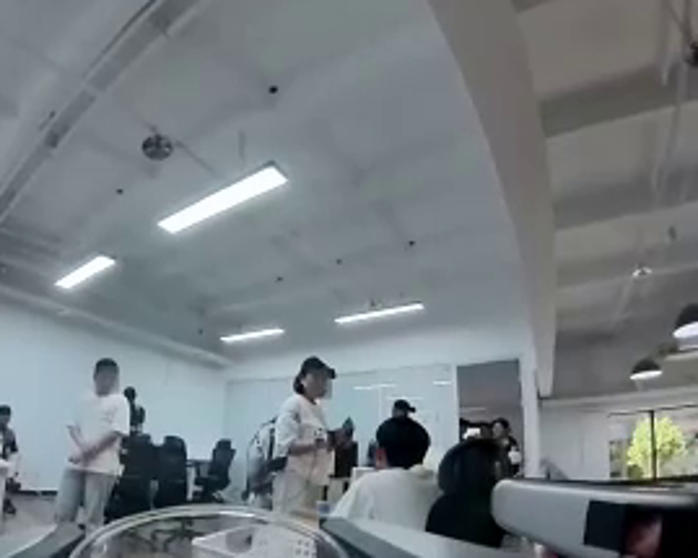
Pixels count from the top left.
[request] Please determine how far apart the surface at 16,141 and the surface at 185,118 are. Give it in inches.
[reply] The Euclidean distance from the surface at 16,141 to the surface at 185,118 measures 59.6 inches.
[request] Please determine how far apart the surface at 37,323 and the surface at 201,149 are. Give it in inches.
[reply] The Euclidean distance from the surface at 37,323 to the surface at 201,149 measures 140.1 inches.
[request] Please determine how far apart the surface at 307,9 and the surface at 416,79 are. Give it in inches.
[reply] The Euclidean distance from the surface at 307,9 to the surface at 416,79 measures 39.4 inches.
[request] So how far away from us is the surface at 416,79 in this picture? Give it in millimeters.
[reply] The distance from the camera to the surface at 416,79 is 3007 millimeters.
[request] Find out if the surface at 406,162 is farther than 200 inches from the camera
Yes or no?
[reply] no
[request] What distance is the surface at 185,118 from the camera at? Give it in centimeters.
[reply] The z-distance from the camera to the surface at 185,118 is 299.6 centimeters.
